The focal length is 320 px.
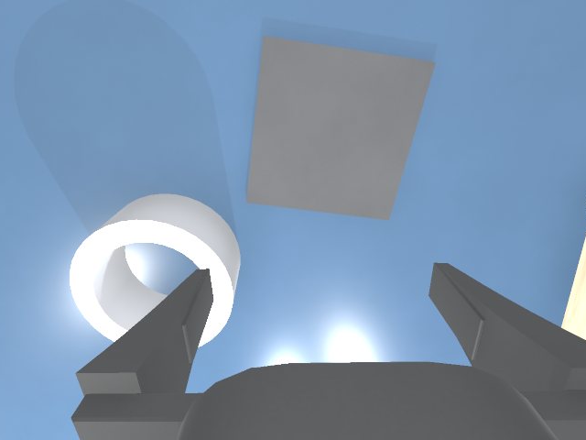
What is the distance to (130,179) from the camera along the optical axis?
0.23 metres

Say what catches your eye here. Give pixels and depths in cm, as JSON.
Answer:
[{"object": "tile", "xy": [333, 127], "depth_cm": 21.5}]

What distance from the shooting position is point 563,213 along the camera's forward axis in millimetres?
254

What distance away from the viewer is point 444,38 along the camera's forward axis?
202 millimetres

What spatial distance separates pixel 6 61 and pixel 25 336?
0.747ft

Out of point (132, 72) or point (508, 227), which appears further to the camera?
point (508, 227)

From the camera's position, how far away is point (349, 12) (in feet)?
0.63

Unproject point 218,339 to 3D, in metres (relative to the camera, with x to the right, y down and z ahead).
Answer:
(-0.068, 0.108, 0.287)

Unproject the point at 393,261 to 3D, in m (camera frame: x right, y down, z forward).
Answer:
(0.080, 0.034, 0.263)

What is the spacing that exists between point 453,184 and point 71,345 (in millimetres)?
348

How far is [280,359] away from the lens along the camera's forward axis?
0.30 m

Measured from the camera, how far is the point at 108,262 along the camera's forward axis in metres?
0.22

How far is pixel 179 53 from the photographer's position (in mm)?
196

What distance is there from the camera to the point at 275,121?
8.32 inches

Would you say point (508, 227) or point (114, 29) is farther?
point (508, 227)

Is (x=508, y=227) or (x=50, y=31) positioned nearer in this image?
(x=50, y=31)

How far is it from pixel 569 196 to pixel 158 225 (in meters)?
0.29

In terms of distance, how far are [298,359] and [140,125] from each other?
0.24m
